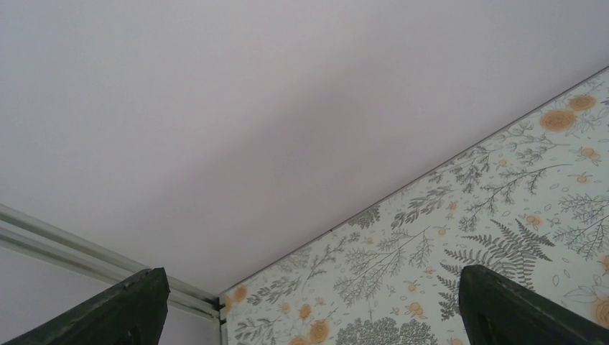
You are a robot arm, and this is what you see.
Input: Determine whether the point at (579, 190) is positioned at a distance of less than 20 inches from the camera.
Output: Yes
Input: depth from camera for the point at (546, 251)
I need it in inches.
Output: Roughly 14.0 inches
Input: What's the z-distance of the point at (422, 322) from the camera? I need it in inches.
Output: Roughly 15.0 inches
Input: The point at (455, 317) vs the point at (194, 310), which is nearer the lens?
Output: The point at (455, 317)
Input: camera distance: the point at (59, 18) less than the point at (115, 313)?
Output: No
